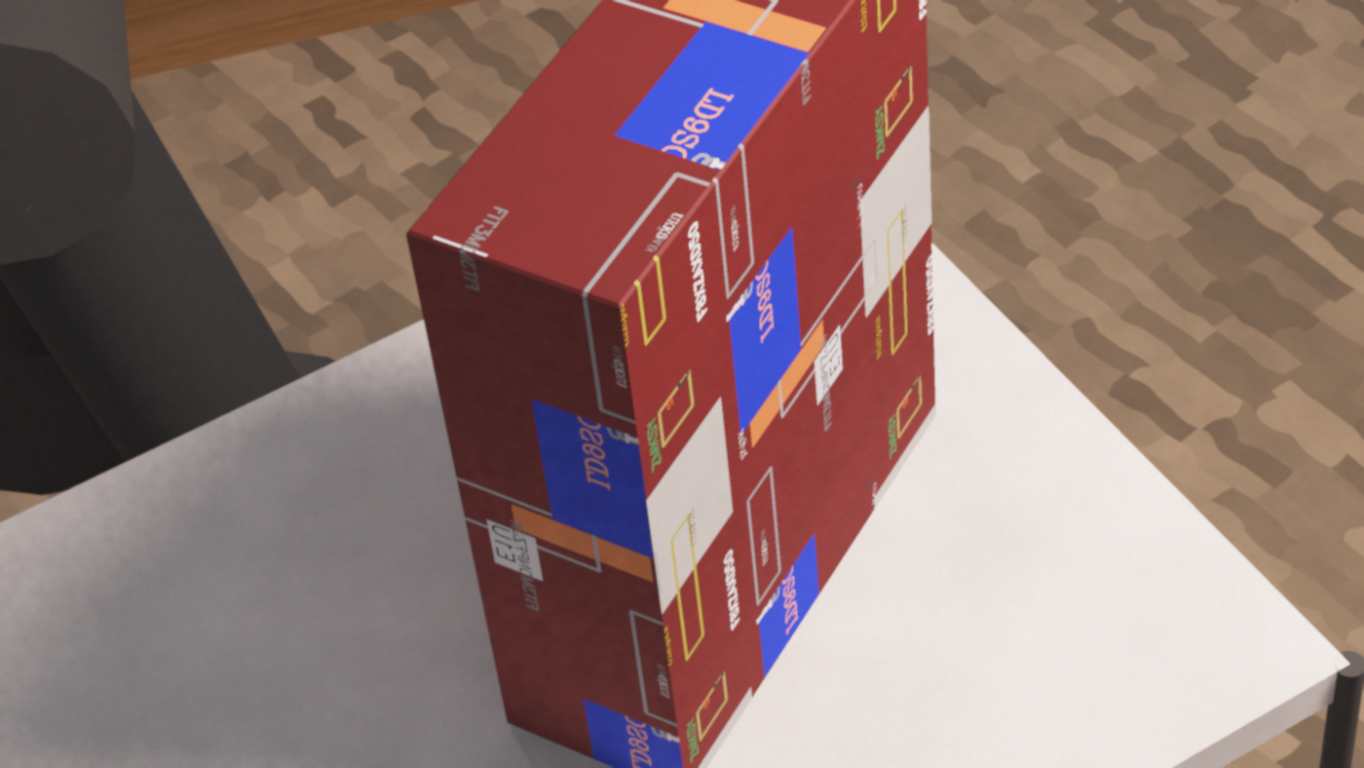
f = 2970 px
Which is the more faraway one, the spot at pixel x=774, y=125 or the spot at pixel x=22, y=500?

The spot at pixel x=22, y=500.

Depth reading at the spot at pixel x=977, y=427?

0.92 metres.

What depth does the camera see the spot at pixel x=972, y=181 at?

2.42 metres.

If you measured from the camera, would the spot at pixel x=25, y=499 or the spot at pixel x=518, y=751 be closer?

The spot at pixel x=518, y=751.

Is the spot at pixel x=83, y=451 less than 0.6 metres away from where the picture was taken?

No.

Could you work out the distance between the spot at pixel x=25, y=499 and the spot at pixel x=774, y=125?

1.63 metres.

